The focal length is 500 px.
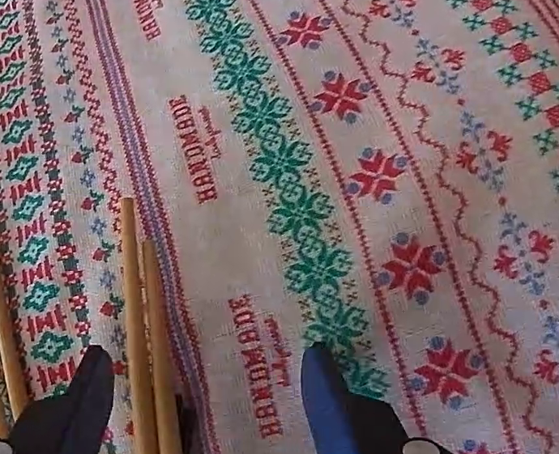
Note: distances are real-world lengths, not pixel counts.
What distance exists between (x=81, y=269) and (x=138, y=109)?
0.059 m

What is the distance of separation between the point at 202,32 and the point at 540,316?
0.142 m

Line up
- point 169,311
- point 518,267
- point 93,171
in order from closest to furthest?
point 518,267 → point 169,311 → point 93,171

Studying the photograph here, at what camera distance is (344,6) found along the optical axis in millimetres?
157

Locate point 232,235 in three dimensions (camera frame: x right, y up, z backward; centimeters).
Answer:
(-1.4, -0.3, -14.6)

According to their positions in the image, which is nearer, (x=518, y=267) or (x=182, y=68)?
(x=518, y=267)

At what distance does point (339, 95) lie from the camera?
0.150m

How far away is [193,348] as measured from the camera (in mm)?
140

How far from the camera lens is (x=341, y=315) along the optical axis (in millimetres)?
132

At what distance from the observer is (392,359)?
0.125 m

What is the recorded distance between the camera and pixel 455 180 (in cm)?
13.2

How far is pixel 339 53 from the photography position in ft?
0.500

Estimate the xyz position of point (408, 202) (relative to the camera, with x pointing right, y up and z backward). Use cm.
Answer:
(3.6, 0.7, -13.4)

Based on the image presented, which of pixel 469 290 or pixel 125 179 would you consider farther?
pixel 125 179

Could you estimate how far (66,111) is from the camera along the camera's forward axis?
0.176m

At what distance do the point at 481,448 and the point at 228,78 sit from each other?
0.135 metres

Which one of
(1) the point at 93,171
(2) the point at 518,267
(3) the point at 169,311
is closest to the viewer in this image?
(2) the point at 518,267

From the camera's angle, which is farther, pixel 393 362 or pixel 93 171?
pixel 93 171

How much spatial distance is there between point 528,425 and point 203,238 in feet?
0.349

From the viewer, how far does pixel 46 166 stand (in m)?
0.172

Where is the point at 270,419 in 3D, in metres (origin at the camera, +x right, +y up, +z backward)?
(-0.002, -0.052, -0.128)

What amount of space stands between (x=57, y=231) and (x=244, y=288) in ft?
0.235

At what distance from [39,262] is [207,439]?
8.5cm
